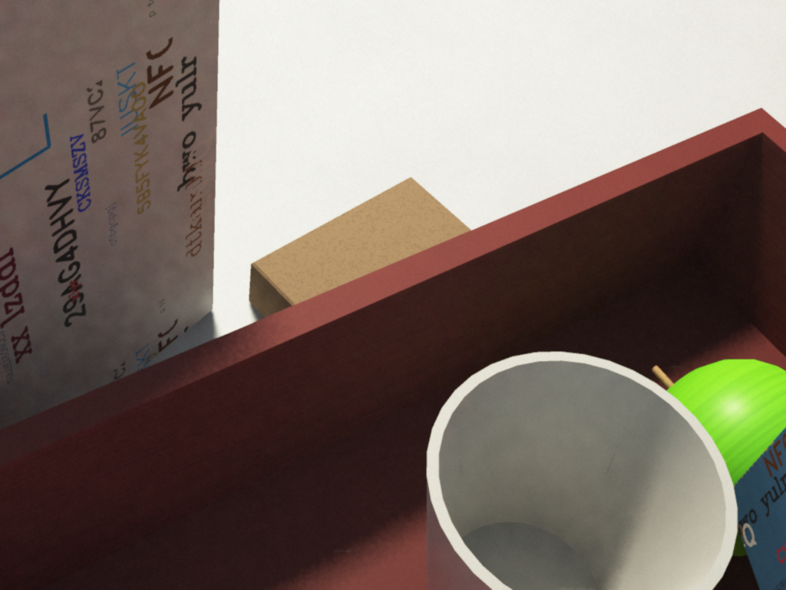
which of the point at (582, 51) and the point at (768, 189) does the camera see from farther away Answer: the point at (582, 51)
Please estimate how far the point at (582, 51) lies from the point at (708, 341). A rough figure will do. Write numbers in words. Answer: one hundred seventy-six millimetres
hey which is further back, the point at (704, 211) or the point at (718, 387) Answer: the point at (704, 211)
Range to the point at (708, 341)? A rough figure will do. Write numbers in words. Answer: four hundred twenty millimetres
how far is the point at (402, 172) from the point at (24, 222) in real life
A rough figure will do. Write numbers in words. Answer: two hundred six millimetres
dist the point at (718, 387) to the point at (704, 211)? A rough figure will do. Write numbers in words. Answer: one hundred millimetres
